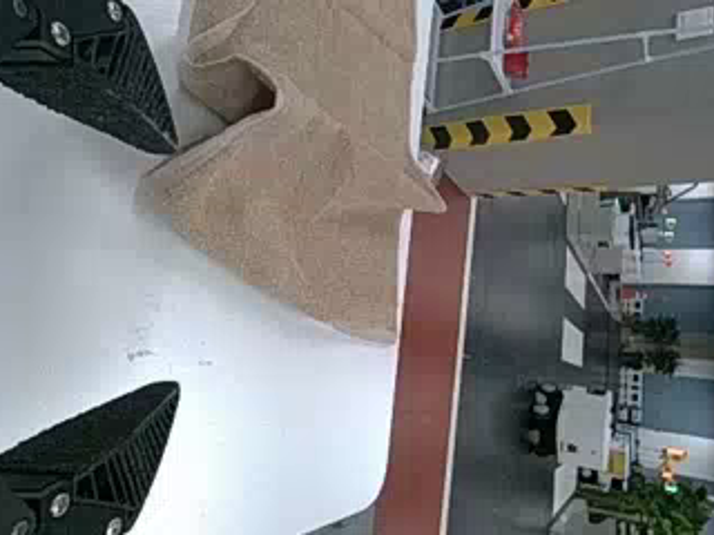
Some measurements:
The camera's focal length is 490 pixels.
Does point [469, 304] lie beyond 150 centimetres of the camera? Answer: yes
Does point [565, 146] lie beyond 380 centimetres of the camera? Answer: no
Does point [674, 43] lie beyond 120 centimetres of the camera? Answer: yes
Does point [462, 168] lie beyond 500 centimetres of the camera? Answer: no
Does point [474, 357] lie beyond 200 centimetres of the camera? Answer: yes
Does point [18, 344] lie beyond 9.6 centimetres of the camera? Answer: yes
